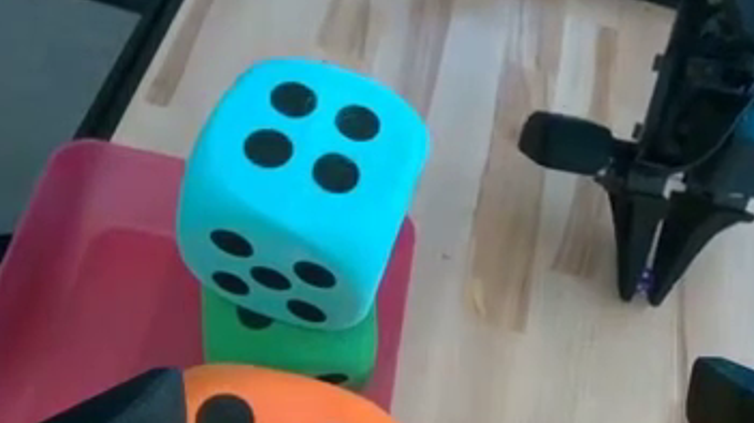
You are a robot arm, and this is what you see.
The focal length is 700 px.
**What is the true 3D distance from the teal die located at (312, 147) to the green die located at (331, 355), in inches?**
3.9 inches

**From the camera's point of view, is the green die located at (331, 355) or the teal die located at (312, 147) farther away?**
the green die

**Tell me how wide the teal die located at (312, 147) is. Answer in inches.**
3.0 inches

